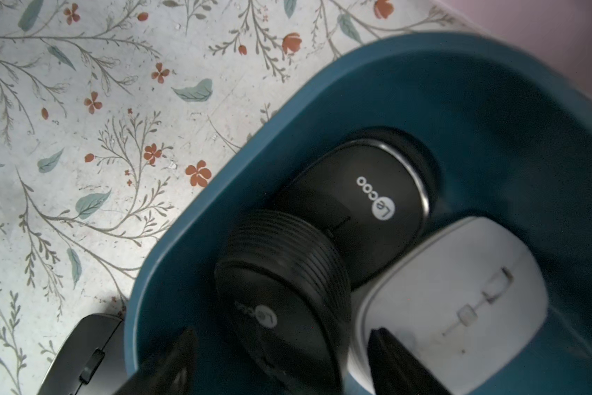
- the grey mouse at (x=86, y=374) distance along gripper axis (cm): 1.9
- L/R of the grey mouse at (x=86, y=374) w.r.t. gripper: left
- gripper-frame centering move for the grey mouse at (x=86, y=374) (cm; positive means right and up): (-11.8, -5.7)
